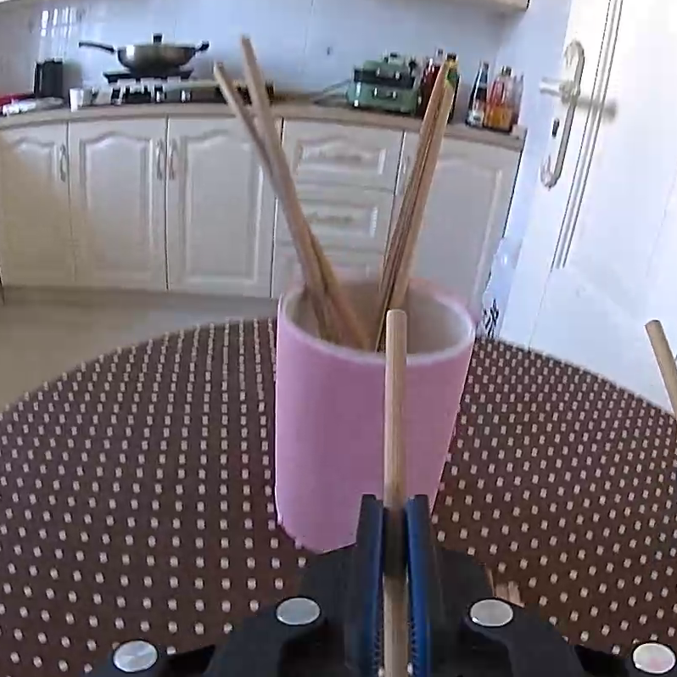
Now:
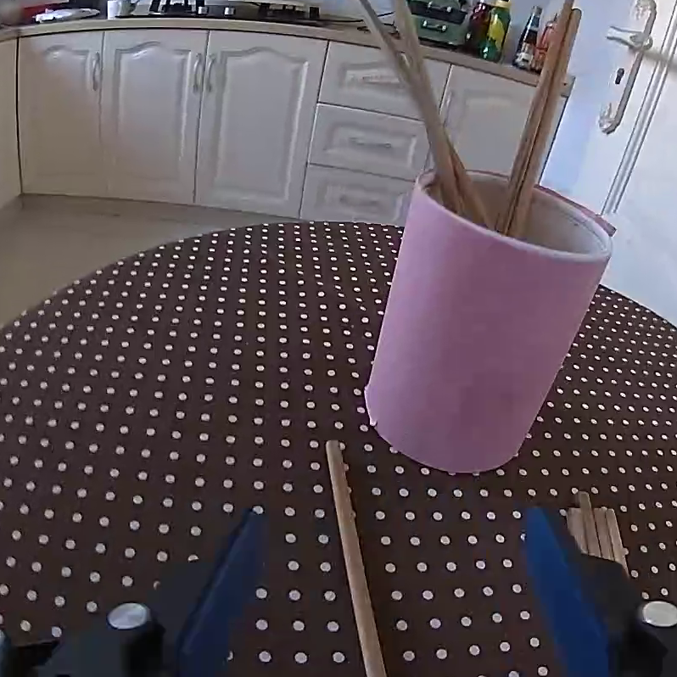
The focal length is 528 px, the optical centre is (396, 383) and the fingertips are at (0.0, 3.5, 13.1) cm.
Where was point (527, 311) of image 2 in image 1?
[380, 416]
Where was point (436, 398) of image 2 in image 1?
[321, 499]
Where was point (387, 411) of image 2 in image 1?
[287, 509]
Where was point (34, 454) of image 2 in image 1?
out of view
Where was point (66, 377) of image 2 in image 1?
[15, 487]
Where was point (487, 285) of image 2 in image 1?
[339, 398]
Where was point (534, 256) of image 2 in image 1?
[376, 366]
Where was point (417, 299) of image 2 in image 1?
[291, 415]
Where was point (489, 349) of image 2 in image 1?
[356, 454]
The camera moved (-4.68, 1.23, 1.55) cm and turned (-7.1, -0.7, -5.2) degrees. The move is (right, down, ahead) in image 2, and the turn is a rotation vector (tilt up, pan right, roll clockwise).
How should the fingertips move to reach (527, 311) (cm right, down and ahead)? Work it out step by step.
Same point in image 1: (380, 416)
Lens distortion: small
Corrected for the turn = (380, 416) rotated by (7.1, 0.7, 5.2) degrees = (386, 349)
Shift in x = 386 - 527 = -141 px
Pixels from centre = 386 - 396 = -10 px
Depth = (focal length * move right - pixels from centre * move ahead) / shift = (528 * (-4.68) - (-10) * 1.55) / (-141) = (-2471.04 - (-15.5)) / (-141) = -2455.54 / (-141) = 17.4 cm
Right of the camera = (x - centre x) * depth / focal length = (527 - 396) * 17.4 / 528 = 4.3 cm
Down from the camera = (y - centre y) * depth / focal length = (311 - 383) * 17.4 / 528 = -2.4 cm
Offset = (right, down, depth) - fingertips = (4.3, -2.4, 17.4) - (0.0, 3.5, 13.1) = (4.3, -5.9, 4.3) cm
Between the fingers? no
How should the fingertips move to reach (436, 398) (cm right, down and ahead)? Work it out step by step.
Same point in image 1: (321, 499)
Lens distortion: small
Corrected for the turn = (321, 499) rotated by (7.1, 0.7, 5.2) degrees = (322, 425)
Shift in x = 322 - 436 = -114 px
Pixels from centre = 322 - 396 = -74 px
Depth = (focal length * move right - pixels from centre * move ahead) / shift = (528 * (-4.68) - (-74) * 1.55) / (-114) = (-2471.04 - (-114.7)) / (-114) = -2356.34 / (-114) = 20.7 cm
Right of the camera = (x - centre x) * depth / focal length = (436 - 396) * 20.7 / 528 = 1.6 cm
Down from the camera = (y - centre y) * depth / focal length = (398 - 383) * 20.7 / 528 = 0.6 cm
Offset = (right, down, depth) - fingertips = (1.6, 0.6, 20.7) - (0.0, 3.5, 13.1) = (1.6, -2.9, 7.6) cm
Between the fingers? no
